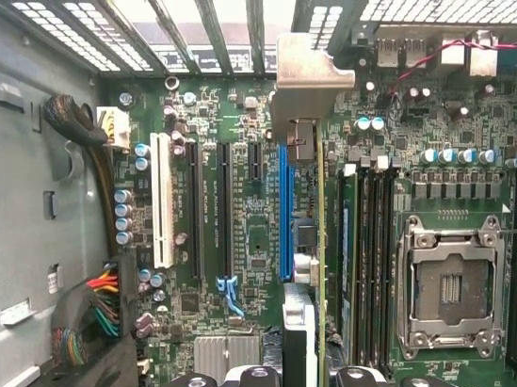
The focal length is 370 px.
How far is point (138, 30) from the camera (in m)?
0.17
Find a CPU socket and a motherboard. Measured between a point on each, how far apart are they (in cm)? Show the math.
CPU socket: at (449, 275), depth ≈ 25.8 cm
Motherboard: at (444, 167), depth ≈ 25.3 cm
Gap across the image ≈ 7.5 cm
Depth gap = 25.8 - 25.3 = 0.5 cm
Straight-line distance = sqrt(gap across the image^2 + depth gap^2) = sqrt(7.5^2 + 0.5^2) = 7.5 cm
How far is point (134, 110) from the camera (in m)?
0.24
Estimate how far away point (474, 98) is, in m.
0.25
